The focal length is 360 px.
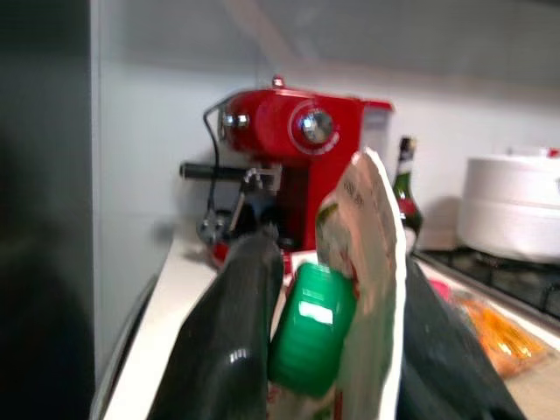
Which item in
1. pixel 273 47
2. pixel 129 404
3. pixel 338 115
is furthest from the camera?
pixel 273 47

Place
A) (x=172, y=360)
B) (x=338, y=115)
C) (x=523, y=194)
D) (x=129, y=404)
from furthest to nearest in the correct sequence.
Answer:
(x=523, y=194), (x=338, y=115), (x=129, y=404), (x=172, y=360)

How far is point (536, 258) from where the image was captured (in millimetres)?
595

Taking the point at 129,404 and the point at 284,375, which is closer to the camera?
the point at 284,375

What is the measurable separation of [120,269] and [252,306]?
2.292 feet

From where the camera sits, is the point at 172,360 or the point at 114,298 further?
the point at 114,298

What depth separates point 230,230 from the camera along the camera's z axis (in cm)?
52.5

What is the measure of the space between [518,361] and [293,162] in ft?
1.139

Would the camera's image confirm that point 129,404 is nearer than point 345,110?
Yes

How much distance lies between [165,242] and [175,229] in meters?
0.032

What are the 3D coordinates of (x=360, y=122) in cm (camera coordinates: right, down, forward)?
(10.9, -13.1, 50.8)

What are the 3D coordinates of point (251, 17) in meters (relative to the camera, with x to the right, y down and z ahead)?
(-0.061, -0.366, 0.653)

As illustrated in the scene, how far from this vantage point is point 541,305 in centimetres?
47.0

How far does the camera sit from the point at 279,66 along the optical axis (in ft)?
2.249

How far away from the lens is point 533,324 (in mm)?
447

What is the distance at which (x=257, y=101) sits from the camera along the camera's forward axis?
1.545ft

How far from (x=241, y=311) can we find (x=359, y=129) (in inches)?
19.01

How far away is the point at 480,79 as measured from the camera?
83.6 cm

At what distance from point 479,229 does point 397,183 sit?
0.539 feet

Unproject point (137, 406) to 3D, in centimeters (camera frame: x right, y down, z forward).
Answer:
(-9.9, 13.0, 23.9)

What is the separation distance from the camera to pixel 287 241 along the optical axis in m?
0.532

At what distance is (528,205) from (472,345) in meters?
0.636

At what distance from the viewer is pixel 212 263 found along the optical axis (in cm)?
54.7
